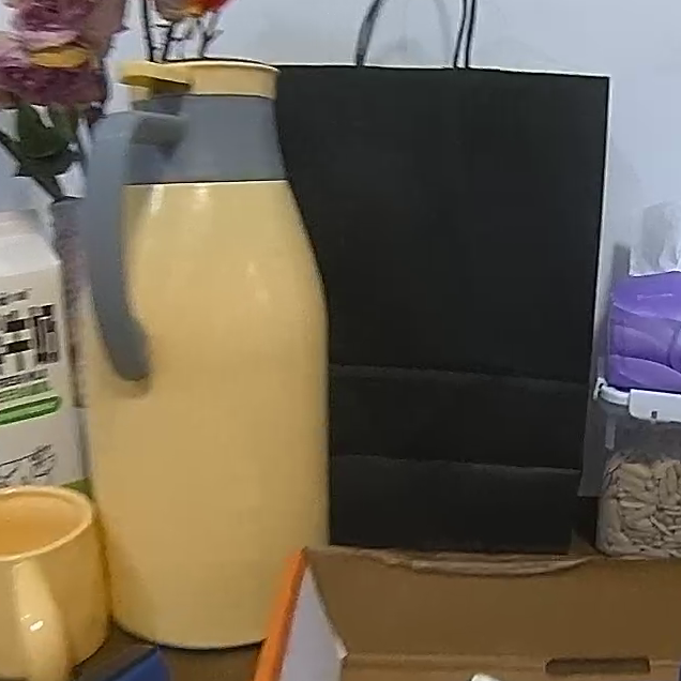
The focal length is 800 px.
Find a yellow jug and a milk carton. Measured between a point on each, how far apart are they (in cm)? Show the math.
Yellow jug: pixel (202, 312), depth ~ 37.1 cm
Milk carton: pixel (5, 317), depth ~ 45.0 cm
Offset across the image ~ 15.8 cm
Depth offset = 45.0 - 37.1 = 7.9 cm
Total distance = sqrt(offset across the image**2 + depth offset**2) = sqrt(15.8**2 + 7.9**2) = 17.7 cm
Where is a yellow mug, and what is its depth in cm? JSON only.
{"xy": [24, 598], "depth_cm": 34.3}
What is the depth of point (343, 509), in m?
0.560
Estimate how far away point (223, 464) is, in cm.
40.0
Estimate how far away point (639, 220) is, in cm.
59.6
